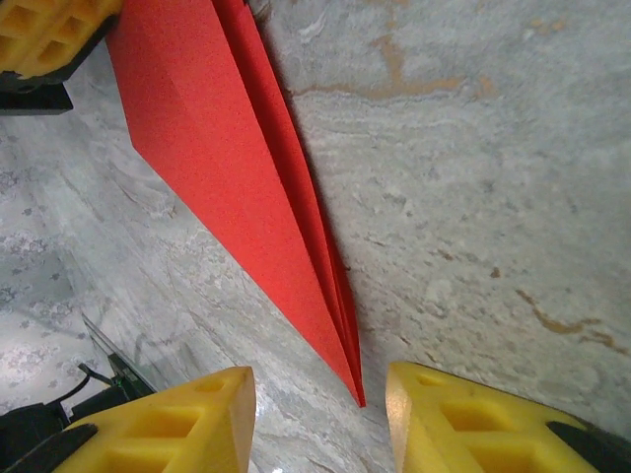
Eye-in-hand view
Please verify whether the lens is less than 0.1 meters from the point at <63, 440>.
Yes
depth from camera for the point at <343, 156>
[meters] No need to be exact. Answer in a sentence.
The distance between the lens and the point at <343, 156> is 0.08 meters.
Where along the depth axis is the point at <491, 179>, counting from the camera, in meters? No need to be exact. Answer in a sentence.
The depth of the point at <491, 179> is 0.06 meters.
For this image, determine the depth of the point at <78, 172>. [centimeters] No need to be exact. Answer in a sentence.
Seen from the camera, the point at <78, 172> lies at a depth of 29 centimeters.
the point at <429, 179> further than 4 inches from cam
No
